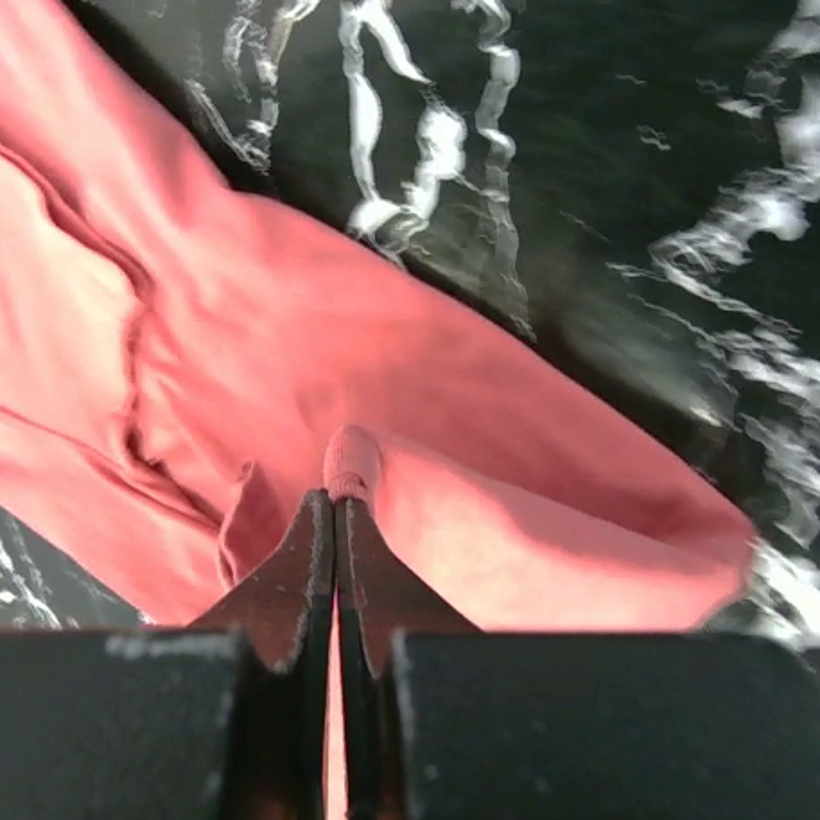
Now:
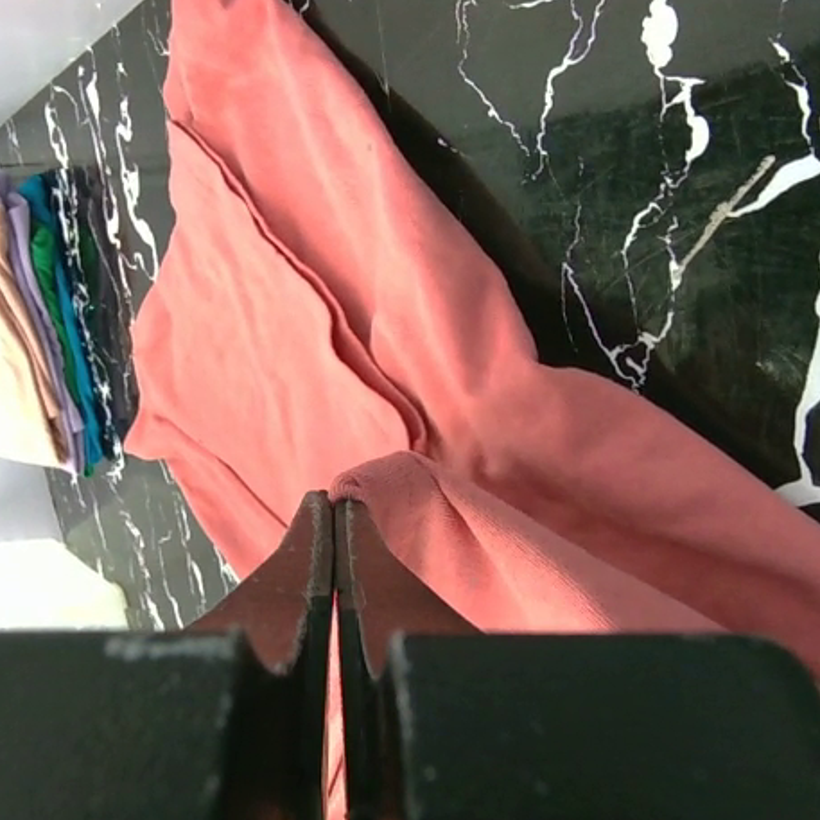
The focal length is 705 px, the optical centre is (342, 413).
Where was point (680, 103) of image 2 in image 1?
out of view
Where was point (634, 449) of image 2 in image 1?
[266, 208]
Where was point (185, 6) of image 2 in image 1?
out of view
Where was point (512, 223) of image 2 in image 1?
[150, 57]
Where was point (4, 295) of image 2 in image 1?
out of view
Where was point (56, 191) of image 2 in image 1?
out of view
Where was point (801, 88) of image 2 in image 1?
out of view
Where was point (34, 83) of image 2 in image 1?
out of view
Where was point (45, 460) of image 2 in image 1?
out of view
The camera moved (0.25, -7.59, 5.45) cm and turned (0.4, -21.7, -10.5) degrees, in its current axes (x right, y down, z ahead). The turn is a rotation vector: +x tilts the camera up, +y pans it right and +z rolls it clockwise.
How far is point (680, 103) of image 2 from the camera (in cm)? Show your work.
Same point in image 1: out of view, so can't triangulate
Estimated depth ~ 16.6 cm
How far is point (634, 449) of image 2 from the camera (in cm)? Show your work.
Same point in image 1: (266, 208)
Lens distortion: small
Corrected for the turn = (266, 208) rotated by (-0.4, 21.7, 10.5) degrees = (577, 219)
Disparity in y = 219 - 449 = -230 px
Pixels from centre = 219 - 413 = -194 px
Depth = (focal length * move down - pixels from centre * move ahead) / disparity = (705 * (-7.59) - (-194) * 5.45) / (-230) = (-5350.95 - (-1057.3)) / (-230) = -4293.65 / (-230) = 18.7 cm
